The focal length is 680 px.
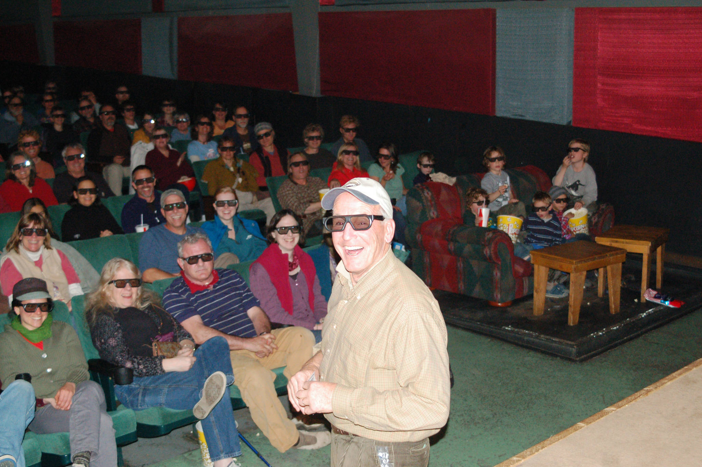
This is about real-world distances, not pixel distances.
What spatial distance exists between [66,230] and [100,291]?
1792 mm

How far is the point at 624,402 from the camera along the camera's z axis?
2.61 meters

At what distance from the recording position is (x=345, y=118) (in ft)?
24.7

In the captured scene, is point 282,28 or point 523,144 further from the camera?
point 282,28

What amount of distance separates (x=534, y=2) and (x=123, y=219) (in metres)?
4.42

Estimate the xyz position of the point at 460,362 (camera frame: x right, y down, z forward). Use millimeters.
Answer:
(742, 875, 4652)

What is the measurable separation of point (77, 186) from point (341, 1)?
4881 mm

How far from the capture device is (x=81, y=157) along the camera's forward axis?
5.93 m

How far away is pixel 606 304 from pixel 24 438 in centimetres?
424

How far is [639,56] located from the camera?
20.2 feet

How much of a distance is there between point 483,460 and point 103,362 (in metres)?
1.98

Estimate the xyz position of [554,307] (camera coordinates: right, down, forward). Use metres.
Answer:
(1.62, 0.58, 5.43)

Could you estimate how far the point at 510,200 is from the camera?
6168mm

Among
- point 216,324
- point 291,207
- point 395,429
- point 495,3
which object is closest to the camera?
point 395,429

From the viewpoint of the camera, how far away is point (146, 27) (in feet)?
38.8

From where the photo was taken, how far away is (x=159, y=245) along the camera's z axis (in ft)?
15.2

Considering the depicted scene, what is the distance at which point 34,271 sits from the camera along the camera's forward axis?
425cm

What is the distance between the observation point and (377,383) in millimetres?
1805

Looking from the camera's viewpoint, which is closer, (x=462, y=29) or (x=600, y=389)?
(x=600, y=389)

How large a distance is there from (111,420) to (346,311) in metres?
1.80

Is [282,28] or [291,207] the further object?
[282,28]

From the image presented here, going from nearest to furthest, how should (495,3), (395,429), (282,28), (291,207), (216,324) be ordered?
1. (395,429)
2. (216,324)
3. (291,207)
4. (495,3)
5. (282,28)

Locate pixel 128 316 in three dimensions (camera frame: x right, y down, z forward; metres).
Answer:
(-1.17, 0.44, 3.60)
